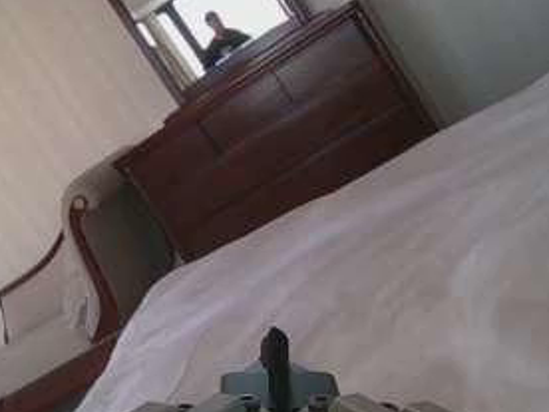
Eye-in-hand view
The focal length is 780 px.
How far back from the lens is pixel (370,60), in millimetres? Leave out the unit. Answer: 2881
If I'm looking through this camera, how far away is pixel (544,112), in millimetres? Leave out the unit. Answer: 1142
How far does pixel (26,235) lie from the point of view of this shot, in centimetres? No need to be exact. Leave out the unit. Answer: 389
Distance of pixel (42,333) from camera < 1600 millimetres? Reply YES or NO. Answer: NO
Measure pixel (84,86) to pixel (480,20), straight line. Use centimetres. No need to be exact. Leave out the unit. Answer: 178
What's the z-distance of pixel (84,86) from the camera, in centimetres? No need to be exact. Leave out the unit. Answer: 360
